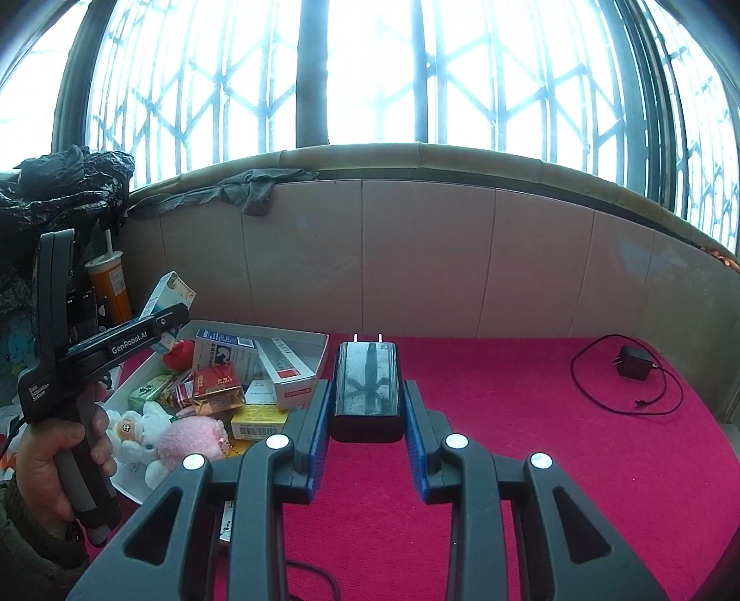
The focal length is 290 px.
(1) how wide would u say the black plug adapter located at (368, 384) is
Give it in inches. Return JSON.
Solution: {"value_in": 1.1}
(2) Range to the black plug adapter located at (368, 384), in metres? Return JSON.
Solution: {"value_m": 0.112}
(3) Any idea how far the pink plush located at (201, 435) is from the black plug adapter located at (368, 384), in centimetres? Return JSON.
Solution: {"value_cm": 18.3}
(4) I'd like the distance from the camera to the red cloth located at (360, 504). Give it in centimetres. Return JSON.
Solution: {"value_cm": 21.8}
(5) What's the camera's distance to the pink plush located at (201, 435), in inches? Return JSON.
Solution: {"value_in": 7.8}
